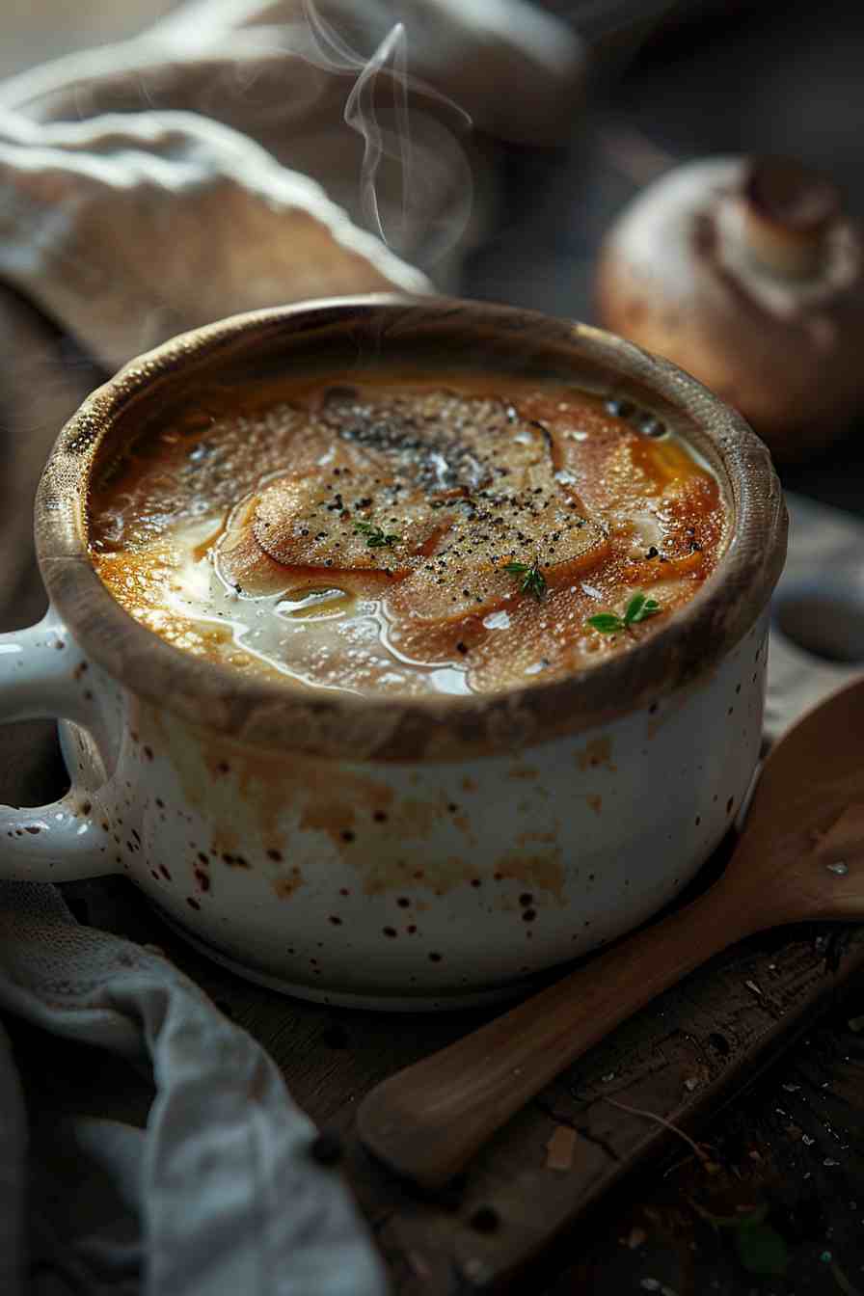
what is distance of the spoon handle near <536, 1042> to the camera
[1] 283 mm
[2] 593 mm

1

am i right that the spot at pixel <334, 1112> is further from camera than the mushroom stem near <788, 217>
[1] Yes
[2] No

2

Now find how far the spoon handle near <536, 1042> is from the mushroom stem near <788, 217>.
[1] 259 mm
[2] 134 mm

1

